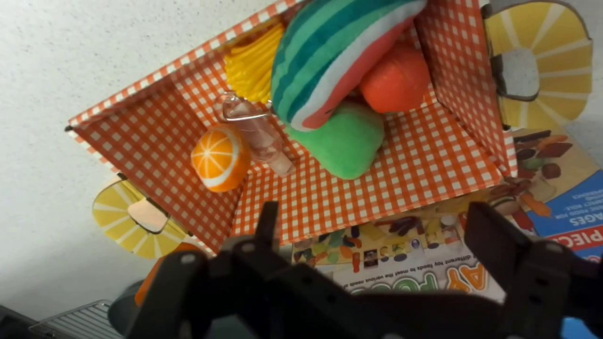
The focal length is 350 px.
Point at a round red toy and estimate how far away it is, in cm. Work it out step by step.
Location: (398, 80)
Opposite edges: (374, 109), (423, 58)
Apparent size = sqrt((423 - 374)**2 + (109 - 58)**2) = 71 px
Real size ~ 5.0 cm
Depth = focal length * real size / apparent size = 350 * 5.0 / 71 = 24.6 cm
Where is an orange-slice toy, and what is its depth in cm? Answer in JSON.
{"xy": [221, 157], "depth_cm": 29.6}
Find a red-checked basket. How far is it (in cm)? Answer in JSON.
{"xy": [405, 155], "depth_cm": 29.5}
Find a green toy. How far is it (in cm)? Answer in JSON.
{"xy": [351, 141], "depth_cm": 27.3}
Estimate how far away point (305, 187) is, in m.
0.329
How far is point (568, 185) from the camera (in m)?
0.263
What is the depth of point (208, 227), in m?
0.324
